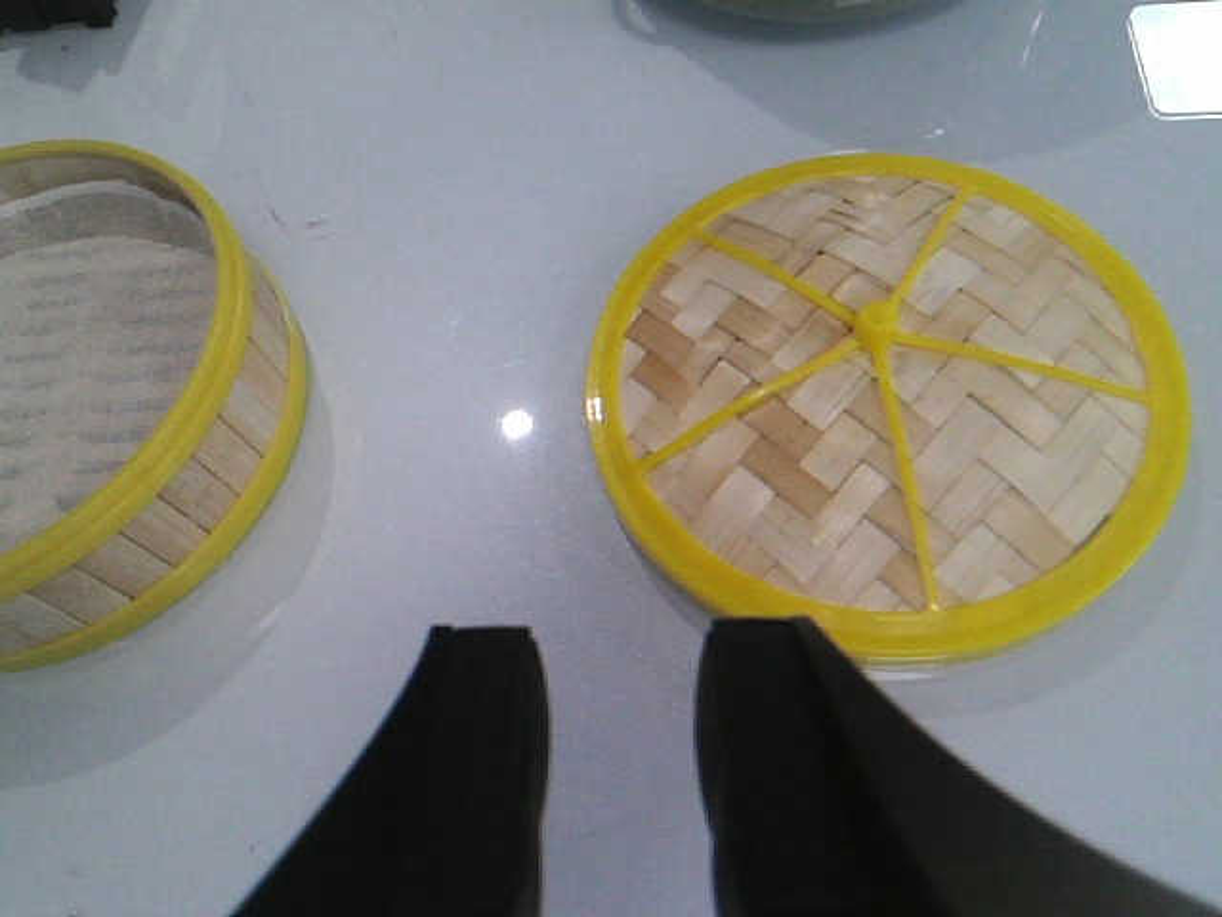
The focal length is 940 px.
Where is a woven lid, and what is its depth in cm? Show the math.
Position in the image: (888, 402)
Opposite edges: (606, 313), (1173, 495)
Apparent span = sqrt((1173 - 606)^2 + (495 - 313)^2) = 595 px
Real span ≈ 21.7 cm
Distance from the camera = focal length * real span / apparent span = 940 * 21.7 / 595 = 34.3 cm
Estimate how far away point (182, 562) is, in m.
0.363
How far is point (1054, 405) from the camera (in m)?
0.333
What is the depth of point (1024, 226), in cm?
37.9
